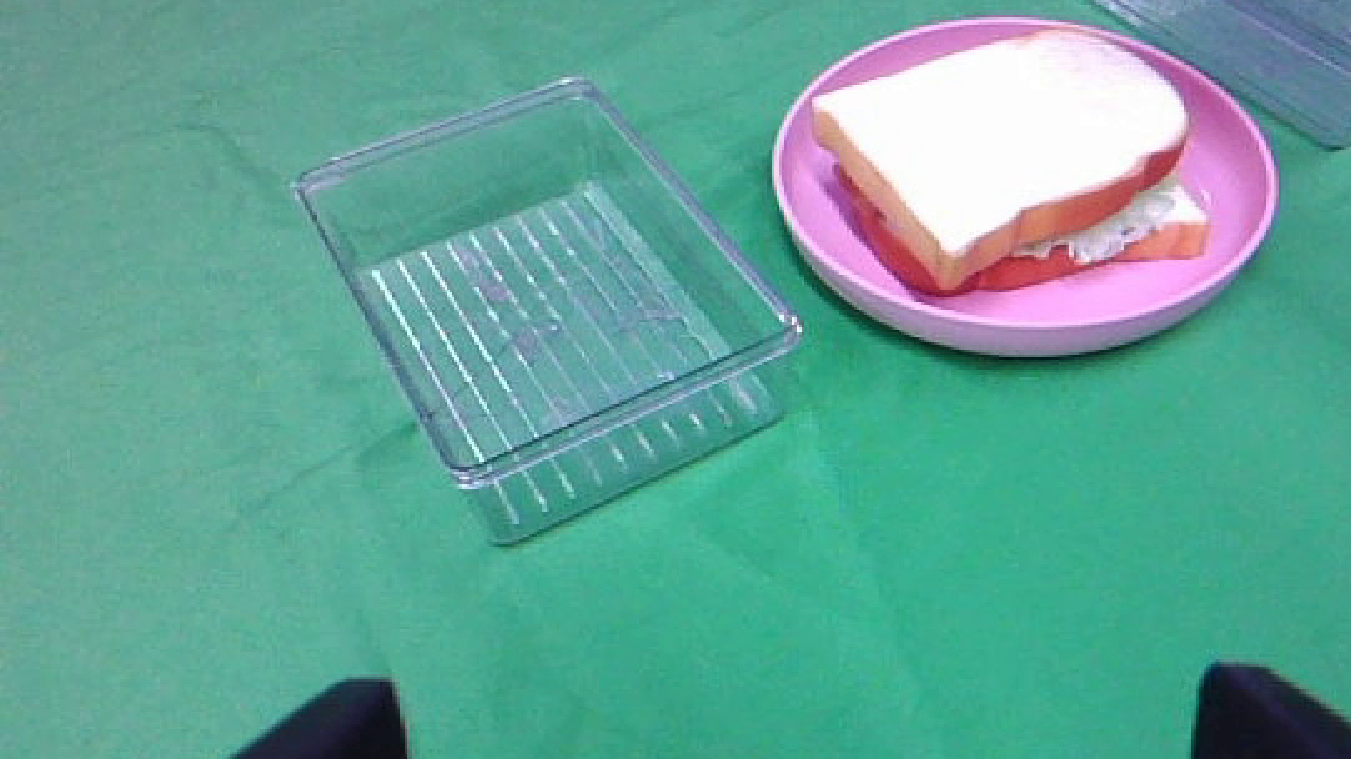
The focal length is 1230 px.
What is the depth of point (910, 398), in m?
0.481
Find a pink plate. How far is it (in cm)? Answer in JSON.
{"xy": [1112, 303], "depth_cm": 50.3}
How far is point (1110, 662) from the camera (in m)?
0.403
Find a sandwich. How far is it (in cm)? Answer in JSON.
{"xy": [1007, 163], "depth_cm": 49.9}
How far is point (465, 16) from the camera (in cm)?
67.2
